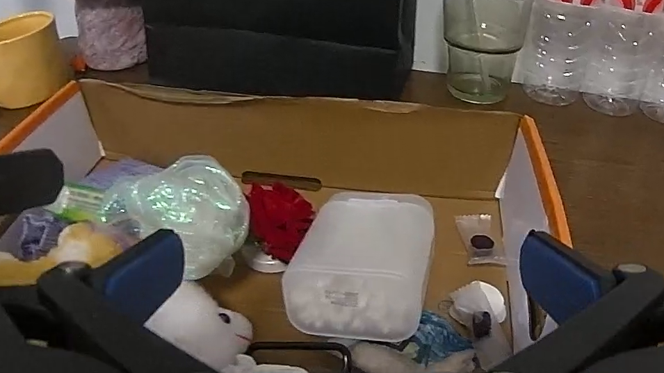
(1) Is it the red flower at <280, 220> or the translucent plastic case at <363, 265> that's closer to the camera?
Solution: translucent plastic case
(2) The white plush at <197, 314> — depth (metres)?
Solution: 0.212
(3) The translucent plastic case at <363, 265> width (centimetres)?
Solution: 6.4
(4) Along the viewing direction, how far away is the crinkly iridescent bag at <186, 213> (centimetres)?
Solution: 23.2
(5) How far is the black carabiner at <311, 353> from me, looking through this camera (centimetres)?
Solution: 23.7
